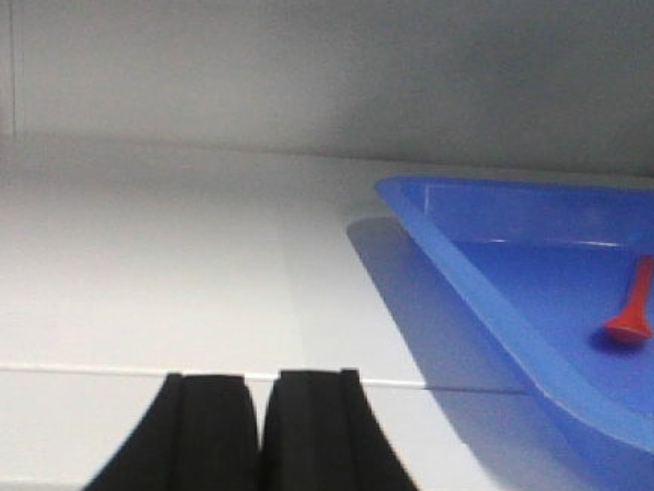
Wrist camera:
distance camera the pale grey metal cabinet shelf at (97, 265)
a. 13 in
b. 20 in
a
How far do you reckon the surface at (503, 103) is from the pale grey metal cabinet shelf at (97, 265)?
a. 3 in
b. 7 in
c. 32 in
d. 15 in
d
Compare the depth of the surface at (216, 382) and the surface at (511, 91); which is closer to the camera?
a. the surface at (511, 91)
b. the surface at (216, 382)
b
